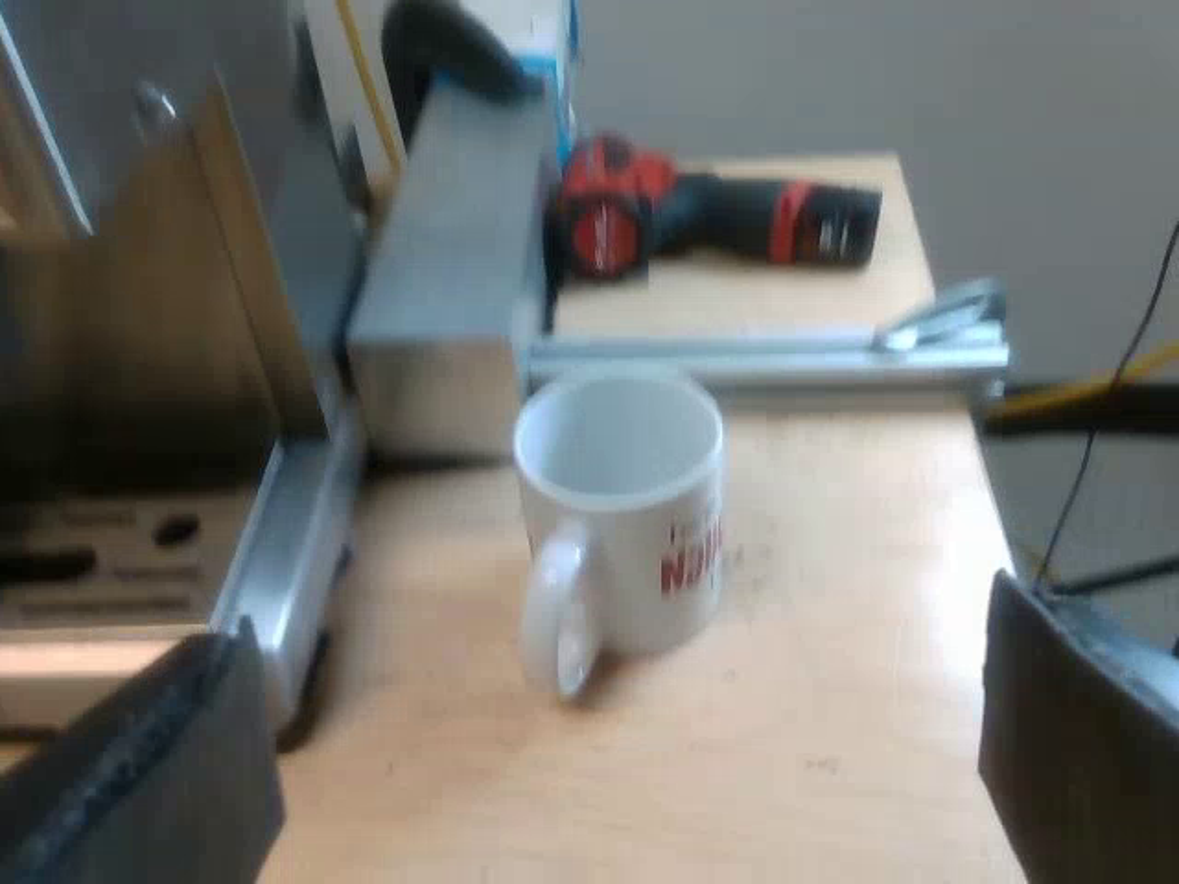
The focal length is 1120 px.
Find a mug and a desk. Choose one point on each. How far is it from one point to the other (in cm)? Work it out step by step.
Mug: pixel (619, 516), depth: about 40.5 cm
Desk: pixel (828, 737), depth: about 43.3 cm
Gap in the image plane: about 11.8 cm
Depth gap = 43.3 - 40.5 = 2.8 cm
Total distance = sqrt(gap in the image plane^2 + depth gap^2) = sqrt(11.8^2 + 2.8^2) = 12.1 cm
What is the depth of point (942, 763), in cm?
42.2
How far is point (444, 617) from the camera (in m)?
0.490
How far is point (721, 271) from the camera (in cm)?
67.4
